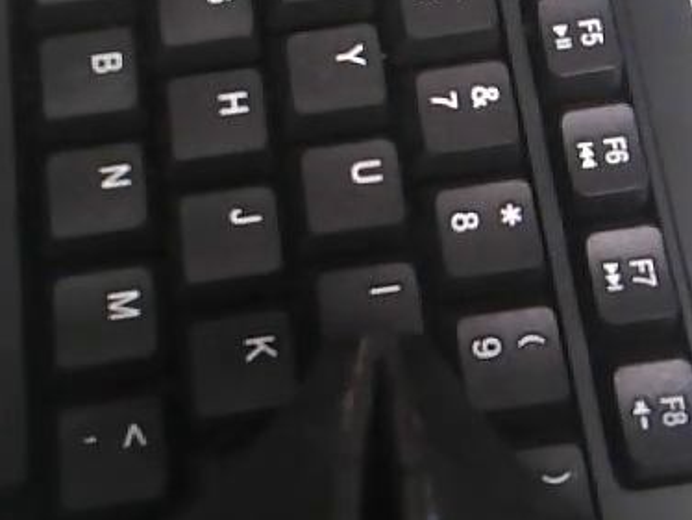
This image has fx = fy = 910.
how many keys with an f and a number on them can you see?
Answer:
there are four of them, f5 through f8.
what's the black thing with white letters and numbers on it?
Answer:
it's a computer keyboard.
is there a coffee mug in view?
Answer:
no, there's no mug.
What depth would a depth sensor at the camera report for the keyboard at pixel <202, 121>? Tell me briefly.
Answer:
Its depth is about 13.7 cm.
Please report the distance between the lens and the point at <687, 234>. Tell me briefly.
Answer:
13.3 cm.
